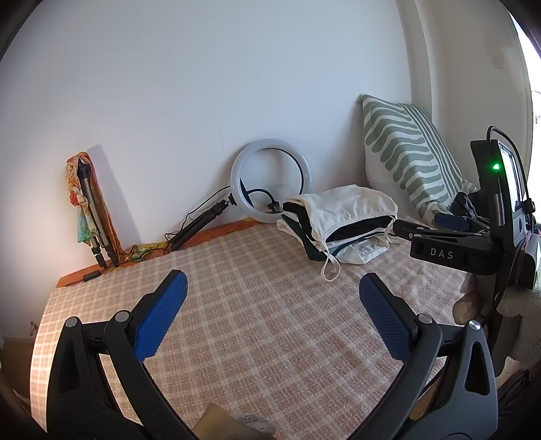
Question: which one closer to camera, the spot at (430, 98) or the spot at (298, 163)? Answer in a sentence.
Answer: Measured from the camera, the closer of the spot at (430, 98) and the spot at (298, 163) is the spot at (298, 163).

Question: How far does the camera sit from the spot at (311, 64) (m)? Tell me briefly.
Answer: The spot at (311, 64) is at a depth of 0.560 m.

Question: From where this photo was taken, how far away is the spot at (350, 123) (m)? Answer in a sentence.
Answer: From the viewpoint of this photo, the spot at (350, 123) is 0.715 m away.

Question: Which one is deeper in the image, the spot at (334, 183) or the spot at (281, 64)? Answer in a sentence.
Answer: In terms of distance to the camera, between the spot at (281, 64) and the spot at (334, 183) the larger belongs to the spot at (334, 183).

